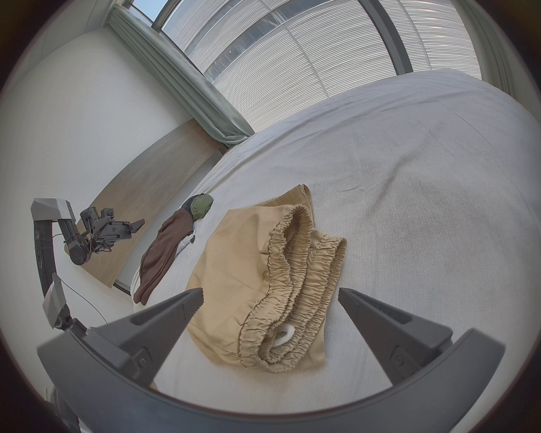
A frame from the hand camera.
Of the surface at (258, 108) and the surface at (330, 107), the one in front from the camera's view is the surface at (330, 107).
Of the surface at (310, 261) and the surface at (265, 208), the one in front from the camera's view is the surface at (310, 261).
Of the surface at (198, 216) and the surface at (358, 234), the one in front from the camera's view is the surface at (358, 234).
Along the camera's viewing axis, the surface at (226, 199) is 46.8 centimeters out.
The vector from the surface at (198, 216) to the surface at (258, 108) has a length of 109.7 centimeters.
